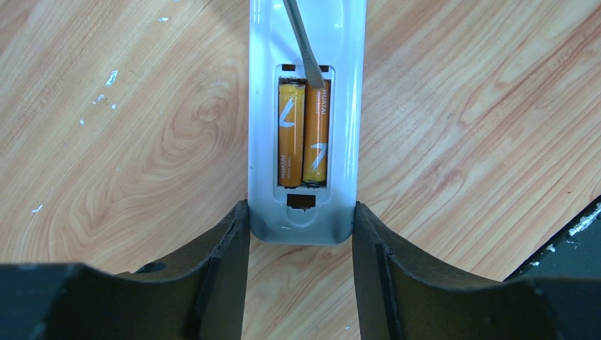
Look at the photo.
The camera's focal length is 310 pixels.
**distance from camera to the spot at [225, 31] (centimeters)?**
14.3 centimeters

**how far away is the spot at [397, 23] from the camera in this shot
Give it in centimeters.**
14.1 centimeters

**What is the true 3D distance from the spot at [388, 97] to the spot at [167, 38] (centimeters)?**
10.8 centimeters

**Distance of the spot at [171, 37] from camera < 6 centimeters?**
nope

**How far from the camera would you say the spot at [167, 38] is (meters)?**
0.144 meters

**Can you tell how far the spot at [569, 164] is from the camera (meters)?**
0.146 meters

